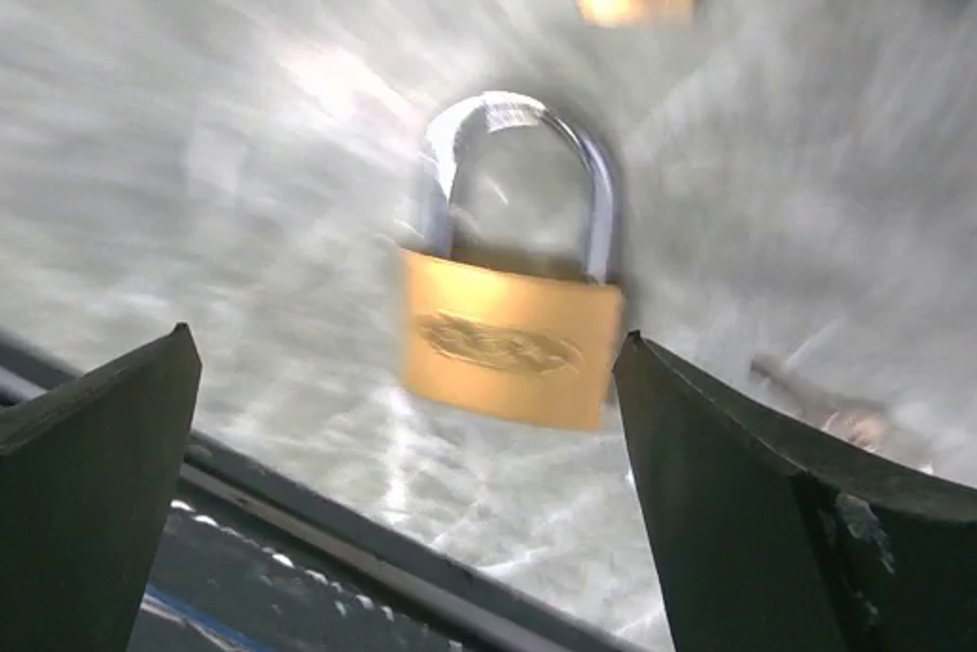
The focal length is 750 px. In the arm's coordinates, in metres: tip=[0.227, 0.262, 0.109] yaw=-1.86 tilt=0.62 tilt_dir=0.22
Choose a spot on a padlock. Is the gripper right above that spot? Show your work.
Padlock: at (515, 347)
Going straight down, the gripper lands at: (513, 225)
Offset right in the picture ≈ 0.006 m
Offset up in the picture ≈ -0.034 m
Picture right, in the arm's axes = (cos(yaw), sin(yaw)) = (cos(-1.86), sin(-1.86)) = (-0.285, -0.958)
Picture up, in the arm's axes = (-sin(yaw), cos(yaw)) = (0.958, -0.285)
Move = offset right · picture right + offset up · picture up = 0.006 · (-0.285, -0.958) + (-0.034) · (0.958, -0.285) = (-0.034, 0.004) m
New position = tip + move = (0.227, 0.262) + (-0.034, 0.004) = (0.193, 0.266) m
Distance to move = √((-0.034)² + 0.004²) = 0.034 m
Lined up (within 0.02 m)? 0.034 ≥ 0.02, so no
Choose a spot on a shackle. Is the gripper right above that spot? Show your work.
Shackle: at (461, 126)
Going straight down, the gripper lands at: (513, 225)
Offset right in the picture ≈ -0.017 m
Offset up in the picture ≈ 0.029 m
Picture right, in the arm's axes = (cos(yaw), sin(yaw)) = (cos(-1.86), sin(-1.86)) = (-0.285, -0.958)
Picture up, in the arm's axes = (-sin(yaw), cos(yaw)) = (0.958, -0.285)
Move = offset right · picture right + offset up · picture up = -0.017 · (-0.285, -0.958) + 0.029 · (0.958, -0.285) = (0.033, 0.008) m
New position = tip + move = (0.227, 0.262) + (0.033, 0.008) = (0.260, 0.270) m
Distance to move = √(0.033² + 0.008²) = 0.034 m
Lined up (within 0.02 m)? 0.034 ≥ 0.02, so no
